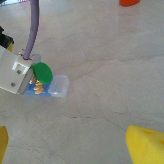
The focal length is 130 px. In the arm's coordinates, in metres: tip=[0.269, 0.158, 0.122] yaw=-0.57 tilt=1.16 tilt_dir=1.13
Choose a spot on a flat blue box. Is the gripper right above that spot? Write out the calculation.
Flat blue box: at (46, 92)
Where the gripper would land: (90, 159)
Error right in the image ≈ -0.063 m
Error up in the image ≈ 0.107 m
Image right, in the arm's axes = (cos(yaw), sin(yaw)) = (cos(-0.57), sin(-0.57)) = (0.842, -0.540)
Image up, in the arm's axes = (-sin(yaw), cos(yaw)) = (0.540, 0.842)
Move = error right * image right + error up * image up = -0.063 * (0.842, -0.540) + 0.107 * (0.540, 0.842) = (0.005, 0.124) m
Goal = tip + move = (0.269, 0.158) + (0.005, 0.124) = (0.274, 0.282) m
Length of the move = sqrt(0.005^2 + 0.124^2) = 0.124 m
Lined up (within 0.02 m)? 0.124 >= 0.02, so no
